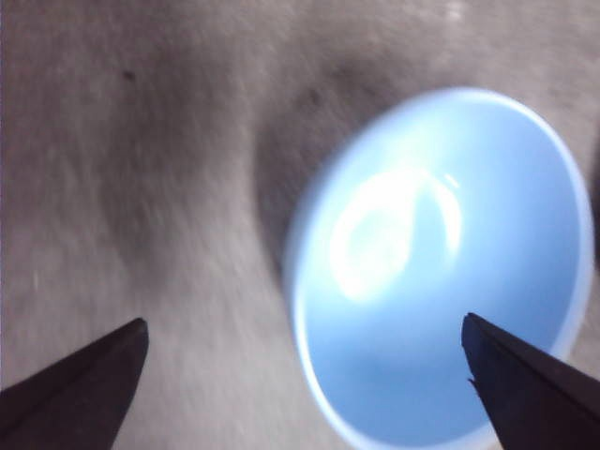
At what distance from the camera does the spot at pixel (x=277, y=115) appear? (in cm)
About 17.8 centimetres.
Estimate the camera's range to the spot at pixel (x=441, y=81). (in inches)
About 8.2 inches.
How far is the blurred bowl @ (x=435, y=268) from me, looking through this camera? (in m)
About 0.219 metres.
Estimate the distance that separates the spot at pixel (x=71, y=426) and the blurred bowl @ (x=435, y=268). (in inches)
About 6.9 inches.
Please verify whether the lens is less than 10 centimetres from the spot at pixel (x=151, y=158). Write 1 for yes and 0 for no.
0
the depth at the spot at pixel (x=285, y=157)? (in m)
About 0.182 metres.
